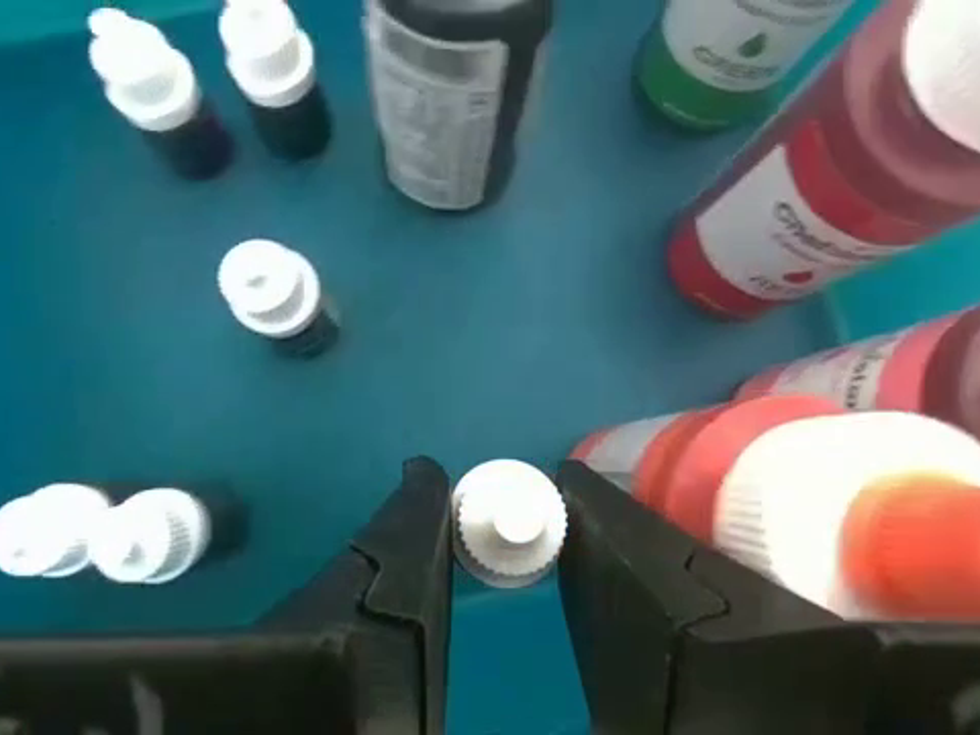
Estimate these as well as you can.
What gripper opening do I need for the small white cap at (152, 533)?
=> about 0.8 inches
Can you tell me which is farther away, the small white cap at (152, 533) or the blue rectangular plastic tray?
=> the blue rectangular plastic tray
